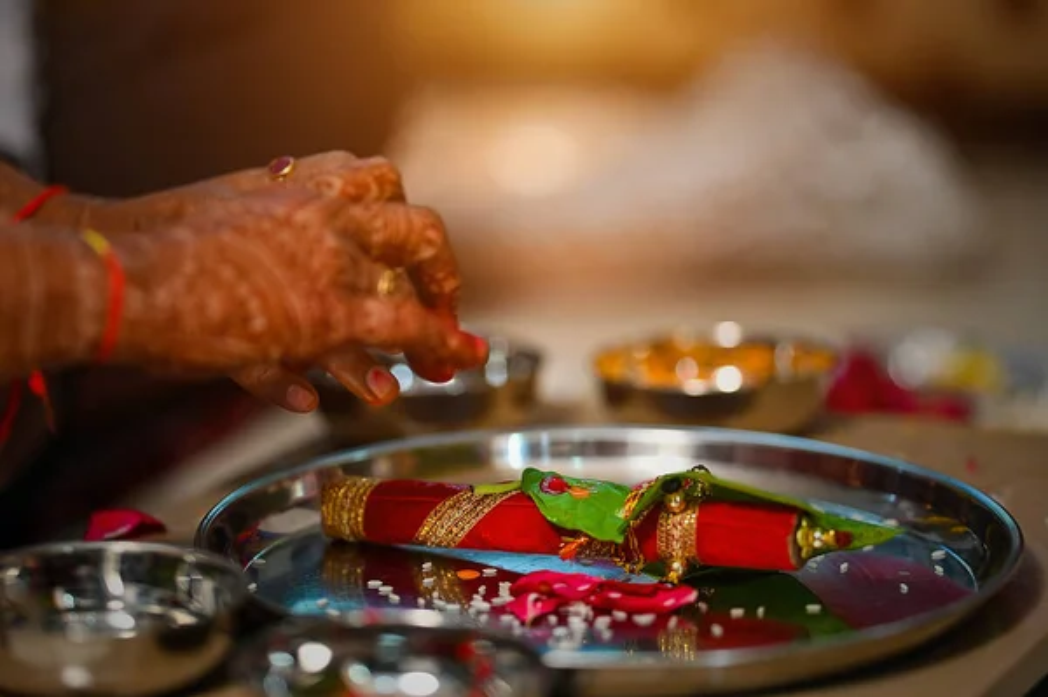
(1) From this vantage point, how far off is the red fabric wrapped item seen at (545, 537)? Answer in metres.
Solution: 0.921 metres
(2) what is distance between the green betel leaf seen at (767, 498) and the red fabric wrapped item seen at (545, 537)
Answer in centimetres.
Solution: 9.4 centimetres
